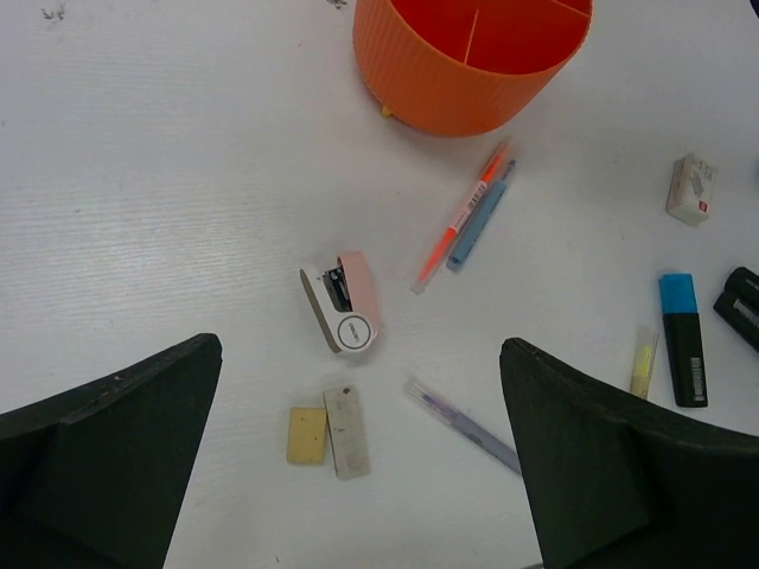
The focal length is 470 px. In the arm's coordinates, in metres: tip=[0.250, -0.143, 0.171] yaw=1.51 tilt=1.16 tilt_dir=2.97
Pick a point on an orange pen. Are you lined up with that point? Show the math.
Orange pen: at (478, 190)
Going straight down, the gripper lands at: (304, 378)
Gap right in the image ≈ 0.123 m
Gap up in the image ≈ 0.142 m
Image right, in the arm's axes = (cos(yaw), sin(yaw)) = (cos(1.51), sin(1.51)) = (0.061, 0.998)
Image up, in the arm's axes = (-sin(yaw), cos(yaw)) = (-0.998, 0.061)
Move = gap right × image right + gap up × image up = 0.123 × (0.061, 0.998) + 0.142 × (-0.998, 0.061) = (-0.134, 0.131) m
Goal = tip + move = (0.250, -0.143) + (-0.134, 0.131) = (0.116, -0.012) m
Distance to move = √((-0.134)² + 0.131²) = 0.187 m
Lined up (within 0.02 m)? 0.187 ≥ 0.02, so no
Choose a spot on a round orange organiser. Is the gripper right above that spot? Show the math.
Round orange organiser: at (448, 65)
Going straight down, the gripper lands at: (304, 378)
Gap right in the image ≈ 0.065 m
Gap up in the image ≈ 0.174 m
Image right, in the arm's axes = (cos(yaw), sin(yaw)) = (cos(1.51), sin(1.51)) = (0.061, 0.998)
Image up, in the arm's axes = (-sin(yaw), cos(yaw)) = (-0.998, 0.061)
Move = gap right × image right + gap up × image up = 0.065 × (0.061, 0.998) + 0.174 × (-0.998, 0.061) = (-0.170, 0.075) m
Goal = tip + move = (0.250, -0.143) + (-0.170, 0.075) = (0.080, -0.068) m
Distance to move = √((-0.170)² + 0.075²) = 0.186 m
Lined up (within 0.02 m)? 0.186 ≥ 0.02, so no
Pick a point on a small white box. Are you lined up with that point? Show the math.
Small white box: at (691, 190)
Going straight down, the gripper lands at: (304, 378)
Gap right in the image ≈ 0.315 m
Gap up in the image ≈ 0.161 m
Image right, in the arm's axes = (cos(yaw), sin(yaw)) = (cos(1.51), sin(1.51)) = (0.061, 0.998)
Image up, in the arm's axes = (-sin(yaw), cos(yaw)) = (-0.998, 0.061)
Move = gap right × image right + gap up × image up = 0.315 × (0.061, 0.998) + 0.161 × (-0.998, 0.061) = (-0.141, 0.324) m
Goal = tip + move = (0.250, -0.143) + (-0.141, 0.324) = (0.109, 0.181) m
Distance to move = √((-0.141)² + 0.324²) = 0.353 m
Lined up (within 0.02 m)? 0.353 ≥ 0.02, so no
